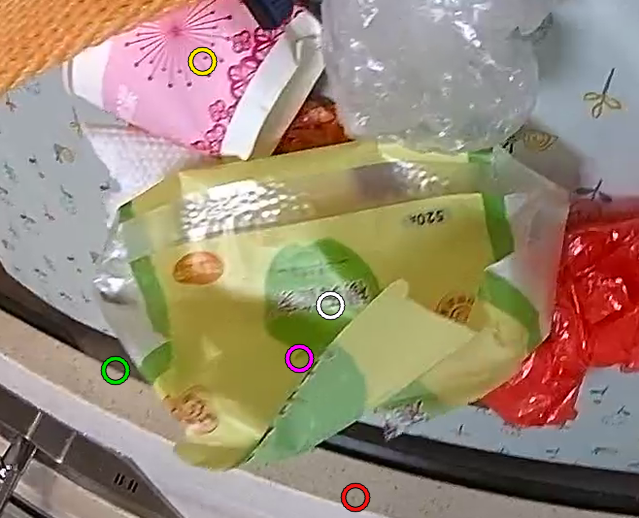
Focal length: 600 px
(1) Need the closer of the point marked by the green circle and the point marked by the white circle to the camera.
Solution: The point marked by the white circle
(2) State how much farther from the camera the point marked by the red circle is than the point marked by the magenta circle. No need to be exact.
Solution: About 21cm
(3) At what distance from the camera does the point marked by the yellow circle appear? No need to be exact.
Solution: About 20cm
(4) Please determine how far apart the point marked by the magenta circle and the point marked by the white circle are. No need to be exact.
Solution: About 2cm
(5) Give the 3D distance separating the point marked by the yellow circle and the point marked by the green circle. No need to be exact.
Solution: About 37cm
